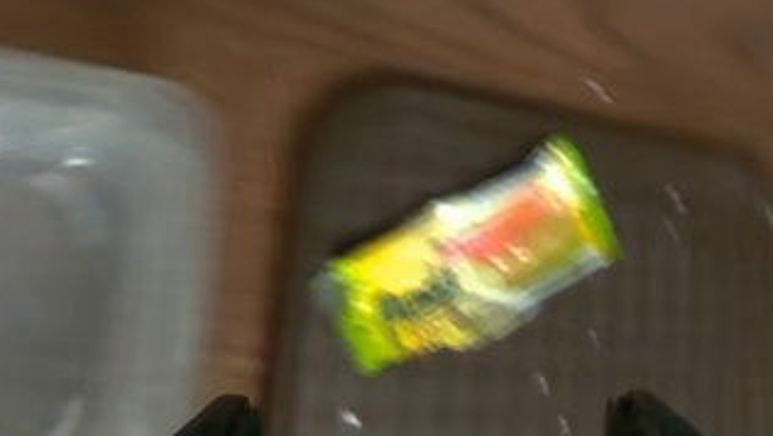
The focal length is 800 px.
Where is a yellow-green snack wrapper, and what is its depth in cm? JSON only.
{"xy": [446, 285], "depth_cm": 34.0}
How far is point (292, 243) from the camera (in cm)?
32.2
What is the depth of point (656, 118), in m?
0.42
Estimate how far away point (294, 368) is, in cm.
31.3
